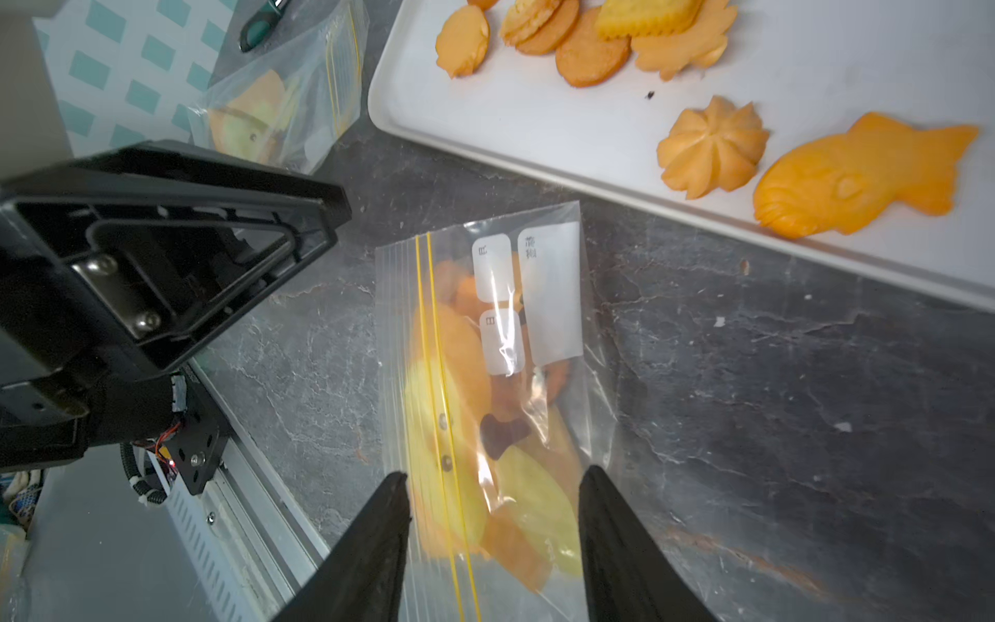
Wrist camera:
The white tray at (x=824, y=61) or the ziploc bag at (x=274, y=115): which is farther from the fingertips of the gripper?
ziploc bag
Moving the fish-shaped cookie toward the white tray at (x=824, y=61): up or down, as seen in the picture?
up
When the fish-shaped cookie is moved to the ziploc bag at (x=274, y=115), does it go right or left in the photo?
left
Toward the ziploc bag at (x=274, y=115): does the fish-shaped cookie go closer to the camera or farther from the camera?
farther
